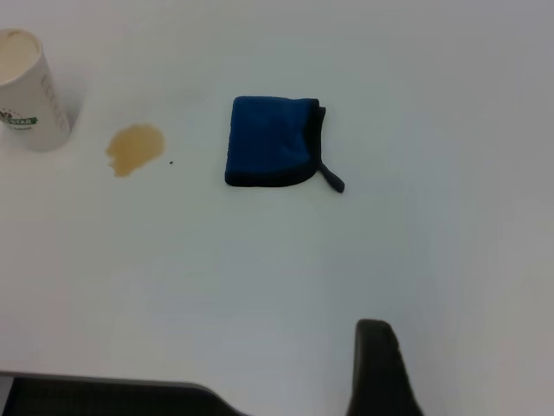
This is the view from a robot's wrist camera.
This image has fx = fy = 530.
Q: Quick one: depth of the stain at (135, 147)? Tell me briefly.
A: Relative to the camera, the stain at (135, 147) sits at a depth of 60.9 centimeters.
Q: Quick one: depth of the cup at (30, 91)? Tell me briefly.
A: Relative to the camera, the cup at (30, 91) sits at a depth of 53.3 centimeters.
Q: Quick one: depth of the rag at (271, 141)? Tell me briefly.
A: Relative to the camera, the rag at (271, 141) sits at a depth of 59.6 centimeters.
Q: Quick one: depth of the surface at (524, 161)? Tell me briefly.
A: Relative to the camera, the surface at (524, 161) sits at a depth of 57.4 centimeters.
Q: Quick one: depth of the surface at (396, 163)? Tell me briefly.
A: Relative to the camera, the surface at (396, 163) sits at a depth of 58.1 centimeters.
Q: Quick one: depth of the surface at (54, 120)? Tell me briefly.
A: Relative to the camera, the surface at (54, 120) sits at a depth of 58.6 centimeters.
